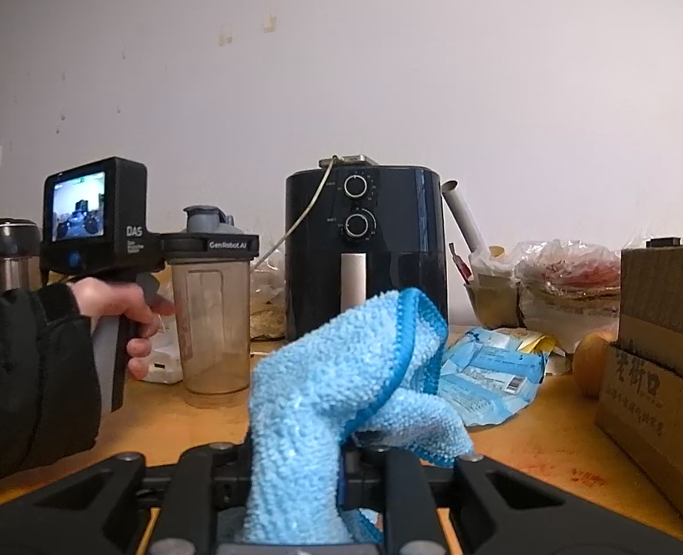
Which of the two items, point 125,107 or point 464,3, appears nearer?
point 464,3

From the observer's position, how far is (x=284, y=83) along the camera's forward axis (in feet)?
3.525

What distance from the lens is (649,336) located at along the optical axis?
0.905ft

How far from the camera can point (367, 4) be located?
1.027 metres

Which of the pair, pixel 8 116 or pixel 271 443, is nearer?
pixel 271 443

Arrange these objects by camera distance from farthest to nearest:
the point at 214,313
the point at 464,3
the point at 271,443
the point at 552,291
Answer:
the point at 464,3 → the point at 552,291 → the point at 214,313 → the point at 271,443

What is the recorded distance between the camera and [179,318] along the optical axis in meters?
0.422

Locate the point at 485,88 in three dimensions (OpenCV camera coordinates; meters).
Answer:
(0.384, -0.499, 1.000)

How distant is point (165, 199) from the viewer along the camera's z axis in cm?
113.6

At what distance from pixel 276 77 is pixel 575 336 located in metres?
0.976

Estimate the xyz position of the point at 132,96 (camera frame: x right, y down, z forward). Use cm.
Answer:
(-63.2, -59.0, 114.0)

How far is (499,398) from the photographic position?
1.238ft

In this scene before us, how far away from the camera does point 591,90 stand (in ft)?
3.122

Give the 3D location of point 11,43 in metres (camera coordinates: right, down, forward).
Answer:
(-1.357, -1.079, 1.212)

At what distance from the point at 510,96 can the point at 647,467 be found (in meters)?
0.996

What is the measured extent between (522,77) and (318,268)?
0.825m

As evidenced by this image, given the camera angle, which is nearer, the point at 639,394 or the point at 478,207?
the point at 639,394

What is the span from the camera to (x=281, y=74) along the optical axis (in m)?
1.073

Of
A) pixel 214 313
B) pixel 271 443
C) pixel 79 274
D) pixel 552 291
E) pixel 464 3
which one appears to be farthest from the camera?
pixel 464 3

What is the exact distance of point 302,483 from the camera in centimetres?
8.3

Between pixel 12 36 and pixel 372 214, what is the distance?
1.834 metres

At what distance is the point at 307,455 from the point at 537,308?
551mm

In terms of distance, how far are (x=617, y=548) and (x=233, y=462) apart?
0.084 metres
